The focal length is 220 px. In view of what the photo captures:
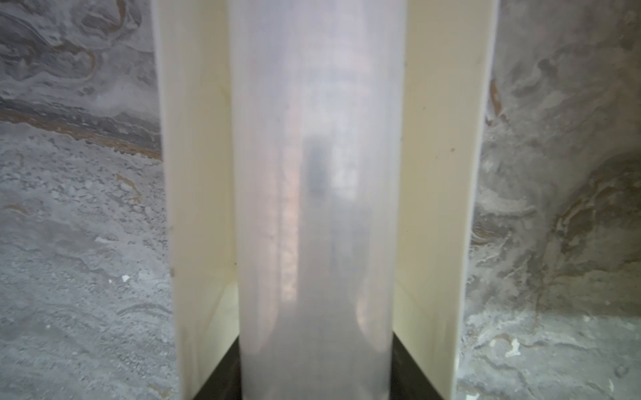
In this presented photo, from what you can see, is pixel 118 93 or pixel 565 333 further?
pixel 565 333

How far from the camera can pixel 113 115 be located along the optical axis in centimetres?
10.7

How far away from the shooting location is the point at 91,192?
0.11 metres

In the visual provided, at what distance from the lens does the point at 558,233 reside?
0.489 ft

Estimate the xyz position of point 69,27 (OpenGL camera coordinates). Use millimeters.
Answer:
(-109, 75, -100)

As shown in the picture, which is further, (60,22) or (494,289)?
(494,289)

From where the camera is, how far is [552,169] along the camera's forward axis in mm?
141

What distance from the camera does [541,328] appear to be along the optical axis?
15.9cm

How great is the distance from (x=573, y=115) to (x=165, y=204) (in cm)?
24.2

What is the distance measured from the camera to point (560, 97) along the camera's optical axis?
0.14 meters

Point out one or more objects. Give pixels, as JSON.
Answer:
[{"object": "cream dispenser", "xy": [195, 172]}, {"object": "plastic wrap roll", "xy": [317, 172]}]

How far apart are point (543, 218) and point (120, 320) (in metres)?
0.26

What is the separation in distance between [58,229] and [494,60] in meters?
0.25

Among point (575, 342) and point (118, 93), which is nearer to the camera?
point (118, 93)

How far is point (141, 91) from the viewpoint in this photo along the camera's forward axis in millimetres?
107

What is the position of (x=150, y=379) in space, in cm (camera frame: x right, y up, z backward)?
(-9.4, -9.3, -12.8)

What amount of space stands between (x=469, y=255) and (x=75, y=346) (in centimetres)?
23.2

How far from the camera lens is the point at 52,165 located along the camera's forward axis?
4.21 inches
